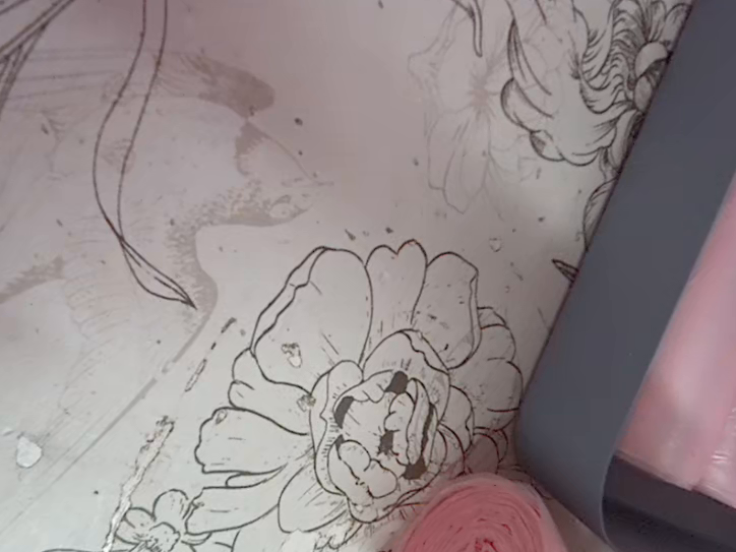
what is distance of pixel (x=147, y=405) to the camera
Use meters. A rough figure will do. Just the number.
0.16
what is distance of pixel (x=14, y=472) to the camera
Use meters. A rough figure will do. Just the number.
0.14
what is distance of pixel (x=371, y=243) to the camera
Use meters. A rough figure will do. Just the number.
0.18
what is distance of pixel (x=585, y=72) to the camera
Use meters. A rough figure will do. Just the number.
0.22
what is distance of pixel (x=296, y=494) to the camera
Use meters. A rough figure will do. Just the number.
0.18
